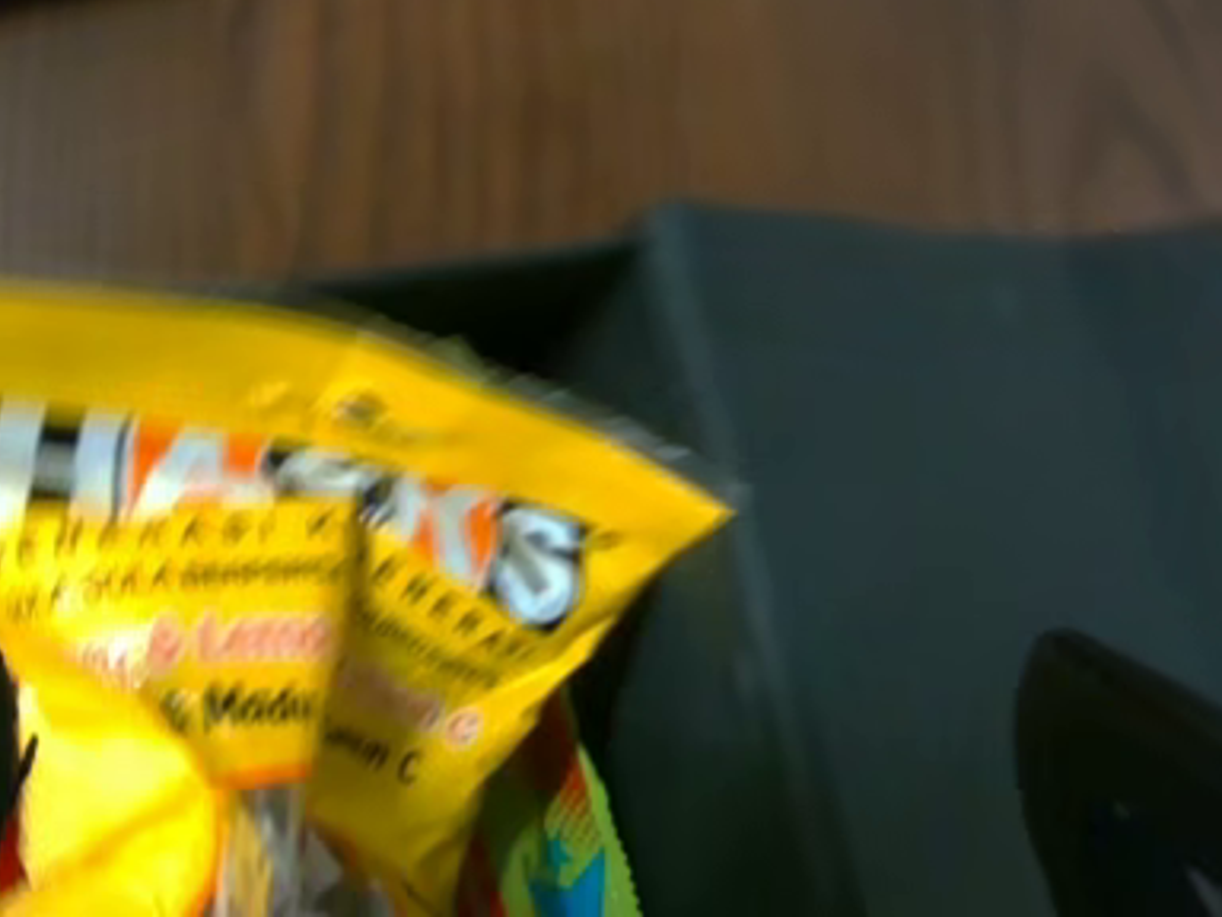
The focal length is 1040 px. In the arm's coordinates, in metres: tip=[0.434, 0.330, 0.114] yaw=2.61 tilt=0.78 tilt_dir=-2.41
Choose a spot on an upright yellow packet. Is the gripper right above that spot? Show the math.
Upright yellow packet: pixel (256, 603)
Where the gripper would land: (375, 695)
Offset right in the picture ≈ -0.019 m
Offset up in the picture ≈ 0.013 m
Picture right, in the arm's axes = (cos(yaw), sin(yaw)) = (cos(2.61), sin(2.61)) = (-0.862, 0.507)
Picture up, in the arm's axes = (-sin(yaw), cos(yaw)) = (-0.507, -0.862)
Move = offset right × picture right + offset up × picture up = -0.019 × (-0.862, 0.507) + 0.013 × (-0.507, -0.862) = (0.010, -0.021) m
Goal = tip + move = (0.434, 0.330) + (0.010, -0.021) = (0.444, 0.309) m
Distance to move = √(0.010² + (-0.021)²) = 0.023 m
Lined up (within 0.02 m)? 0.023 ≥ 0.02, so no
